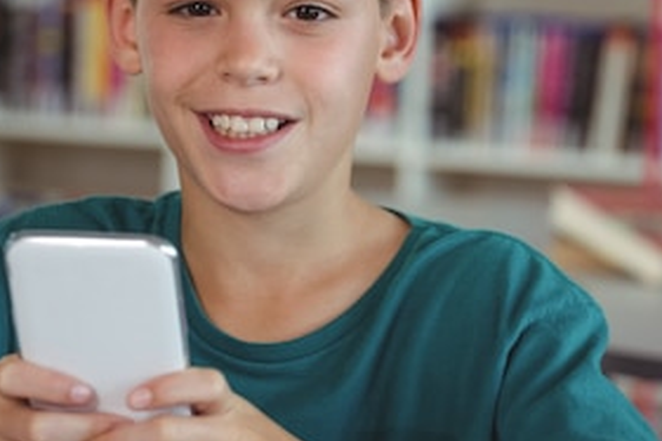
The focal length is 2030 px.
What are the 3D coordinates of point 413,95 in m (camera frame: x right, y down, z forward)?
(0.16, -0.24, 3.96)

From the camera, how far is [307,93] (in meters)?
1.22

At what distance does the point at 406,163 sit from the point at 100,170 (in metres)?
0.83

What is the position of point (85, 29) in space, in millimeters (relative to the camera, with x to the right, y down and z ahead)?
(-498, -389, 4145)

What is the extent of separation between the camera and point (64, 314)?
0.92m

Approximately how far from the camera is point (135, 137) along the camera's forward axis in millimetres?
4105

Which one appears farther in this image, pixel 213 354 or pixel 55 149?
pixel 55 149

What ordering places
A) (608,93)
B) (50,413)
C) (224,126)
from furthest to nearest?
1. (608,93)
2. (224,126)
3. (50,413)

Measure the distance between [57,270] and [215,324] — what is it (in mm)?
383

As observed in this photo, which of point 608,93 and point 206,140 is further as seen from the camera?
point 608,93

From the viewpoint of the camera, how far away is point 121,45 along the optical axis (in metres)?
1.34

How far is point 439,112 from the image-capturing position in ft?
13.1

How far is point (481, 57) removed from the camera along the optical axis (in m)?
3.94

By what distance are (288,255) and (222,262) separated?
0.04 metres

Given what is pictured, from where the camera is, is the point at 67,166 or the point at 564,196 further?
the point at 67,166

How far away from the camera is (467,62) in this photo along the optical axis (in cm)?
394

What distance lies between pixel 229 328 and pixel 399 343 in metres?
0.11

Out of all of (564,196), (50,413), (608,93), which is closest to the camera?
(50,413)

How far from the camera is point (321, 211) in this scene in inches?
51.1

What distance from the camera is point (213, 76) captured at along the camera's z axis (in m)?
1.21

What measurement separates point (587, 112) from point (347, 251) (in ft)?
8.70

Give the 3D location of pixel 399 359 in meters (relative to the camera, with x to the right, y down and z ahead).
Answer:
(0.04, 0.09, 1.26)

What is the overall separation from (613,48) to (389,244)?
2619 mm
